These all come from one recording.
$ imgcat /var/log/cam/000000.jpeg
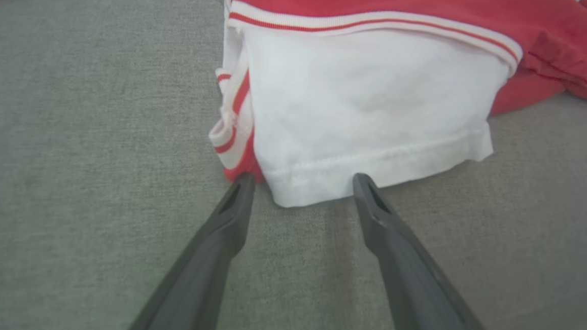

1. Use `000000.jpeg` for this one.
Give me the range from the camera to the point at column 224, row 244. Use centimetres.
7.6
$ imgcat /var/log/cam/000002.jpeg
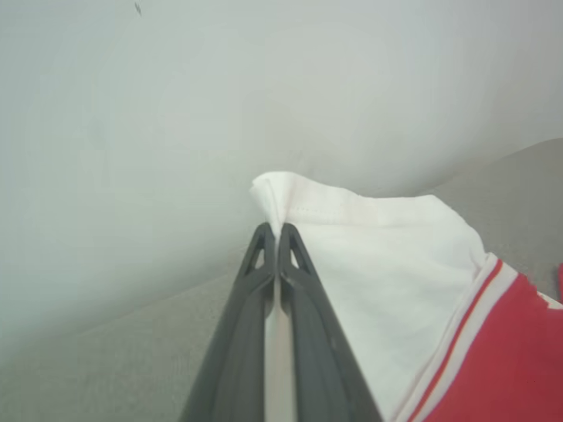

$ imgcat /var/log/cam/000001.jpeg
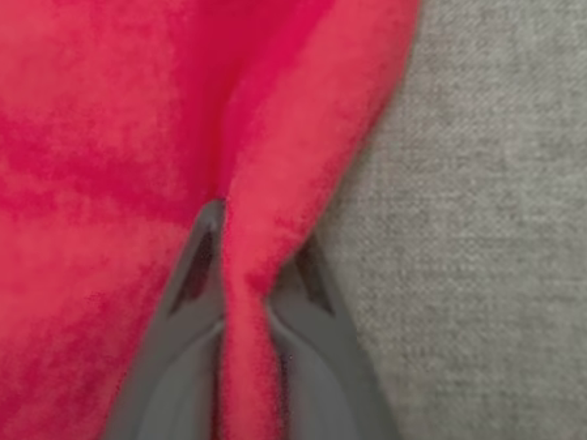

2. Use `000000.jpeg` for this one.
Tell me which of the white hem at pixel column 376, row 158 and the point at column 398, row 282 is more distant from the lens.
white hem at pixel column 376, row 158
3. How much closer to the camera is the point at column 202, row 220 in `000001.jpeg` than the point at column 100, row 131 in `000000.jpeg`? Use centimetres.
2.3
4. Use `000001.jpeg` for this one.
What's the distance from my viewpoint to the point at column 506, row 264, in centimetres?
9.3
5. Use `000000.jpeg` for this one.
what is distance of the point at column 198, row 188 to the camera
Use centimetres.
11.3
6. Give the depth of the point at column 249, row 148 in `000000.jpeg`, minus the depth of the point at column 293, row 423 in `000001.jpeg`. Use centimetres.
3.8
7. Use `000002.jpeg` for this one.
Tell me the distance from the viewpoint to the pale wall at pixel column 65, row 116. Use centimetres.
28.3
